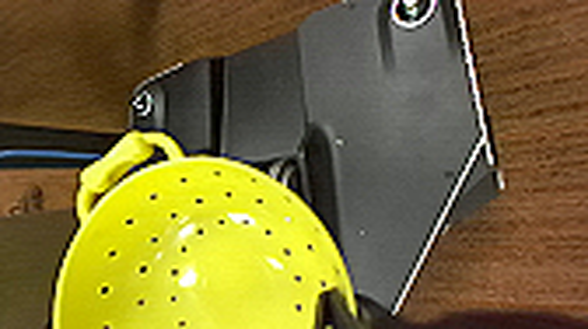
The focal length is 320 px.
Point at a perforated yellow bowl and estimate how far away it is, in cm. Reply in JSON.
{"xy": [201, 264], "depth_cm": 15.3}
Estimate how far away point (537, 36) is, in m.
0.57
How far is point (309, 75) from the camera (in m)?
0.49
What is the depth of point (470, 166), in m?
0.38
